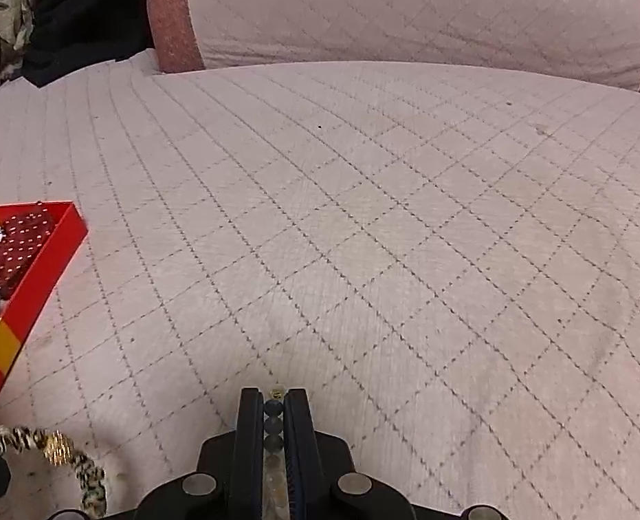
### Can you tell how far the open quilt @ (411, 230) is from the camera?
Approximately 27.1 centimeters.

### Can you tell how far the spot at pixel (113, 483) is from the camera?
Approximately 16.8 centimeters.

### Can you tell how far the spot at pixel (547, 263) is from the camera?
Approximately 24.1 centimeters.

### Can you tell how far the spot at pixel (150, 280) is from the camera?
Approximately 26.0 centimeters.

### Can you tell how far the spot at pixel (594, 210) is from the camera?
Approximately 26.6 centimeters.

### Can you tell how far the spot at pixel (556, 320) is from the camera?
Approximately 21.4 centimeters.

